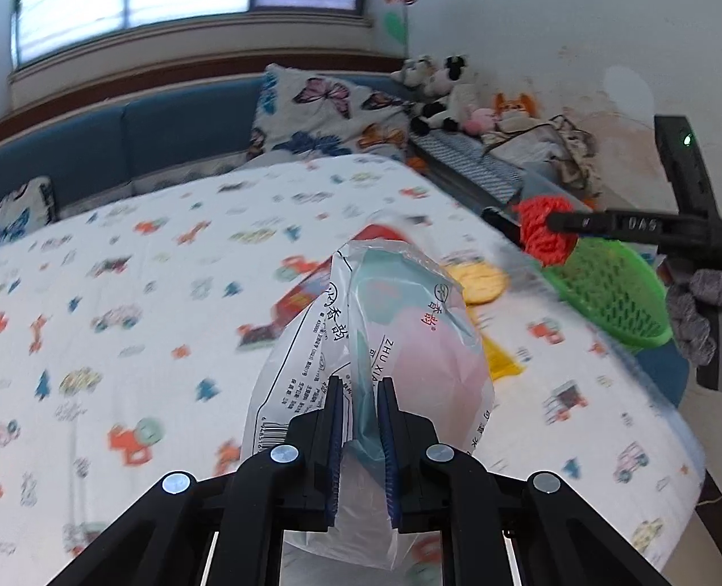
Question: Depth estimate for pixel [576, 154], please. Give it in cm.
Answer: 88.2

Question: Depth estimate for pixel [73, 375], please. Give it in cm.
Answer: 21.7

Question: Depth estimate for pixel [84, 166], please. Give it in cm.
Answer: 85.8

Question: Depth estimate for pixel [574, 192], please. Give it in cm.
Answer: 97.6

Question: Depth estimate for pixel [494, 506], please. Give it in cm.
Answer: 5.8

